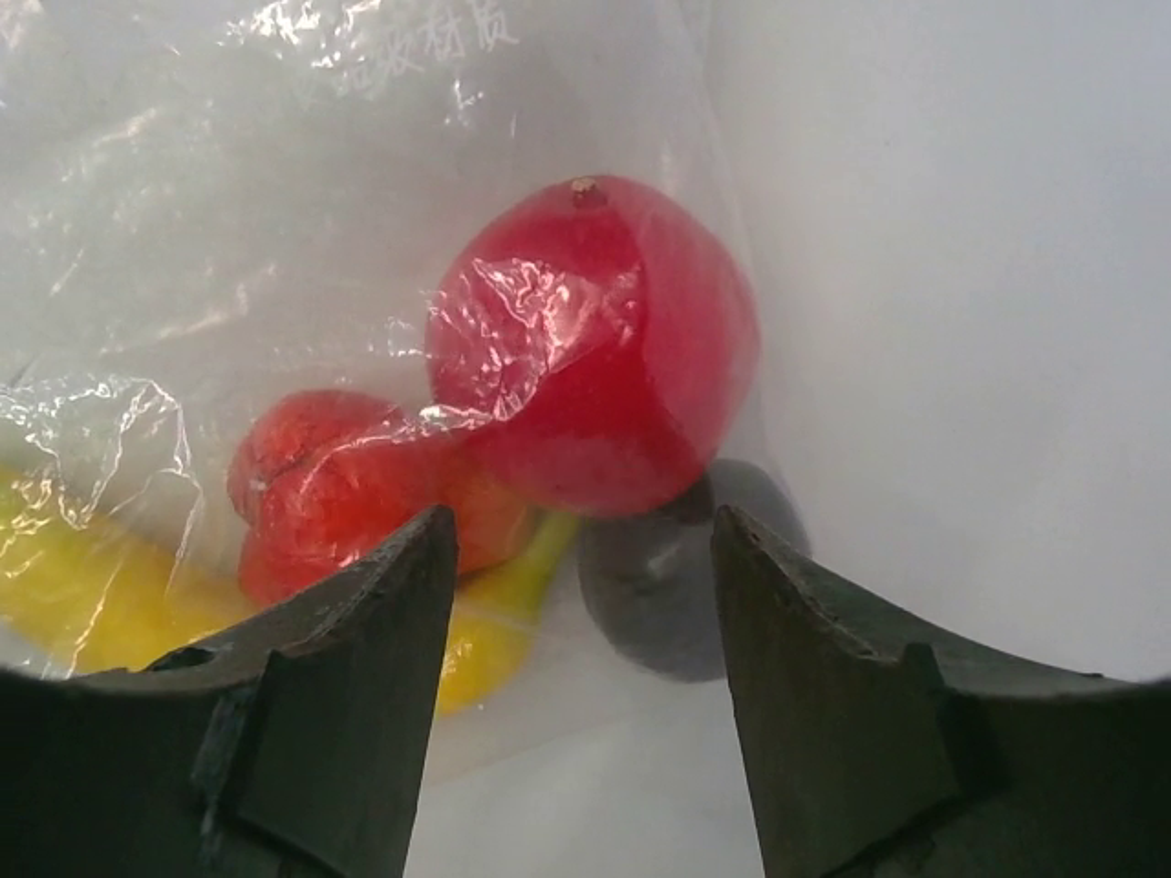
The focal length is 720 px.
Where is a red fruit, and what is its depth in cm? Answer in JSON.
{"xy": [591, 328], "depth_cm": 13.9}
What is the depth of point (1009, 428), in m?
0.265
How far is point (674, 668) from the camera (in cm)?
18.5
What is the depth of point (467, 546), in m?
0.177
